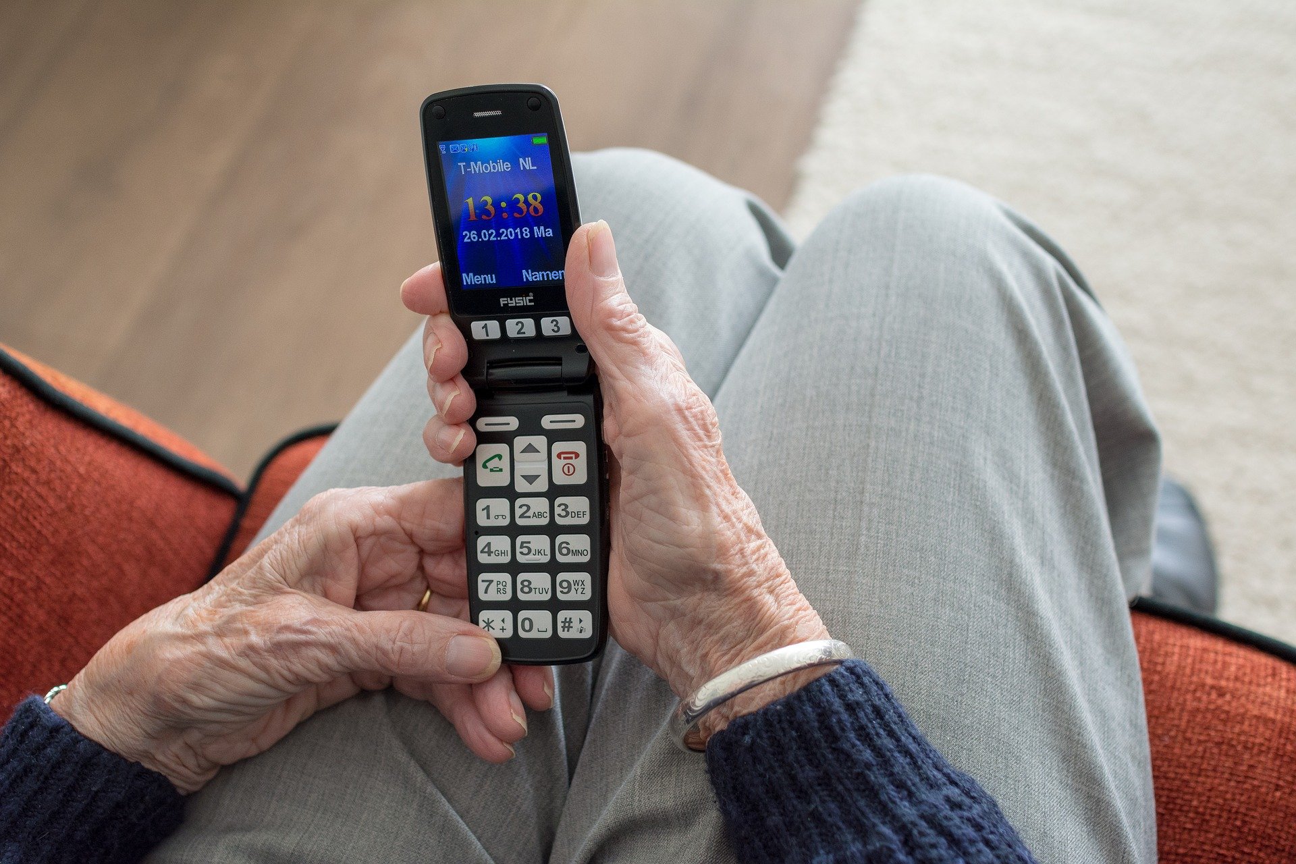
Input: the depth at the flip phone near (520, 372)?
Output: It's about 0.402 m away.
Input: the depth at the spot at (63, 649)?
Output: It's about 0.428 m away.
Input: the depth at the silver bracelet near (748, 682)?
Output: It's about 0.340 m away.
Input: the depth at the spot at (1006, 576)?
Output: It's about 0.375 m away.
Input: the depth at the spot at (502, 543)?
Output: It's about 0.394 m away.
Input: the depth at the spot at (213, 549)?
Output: It's about 0.500 m away.
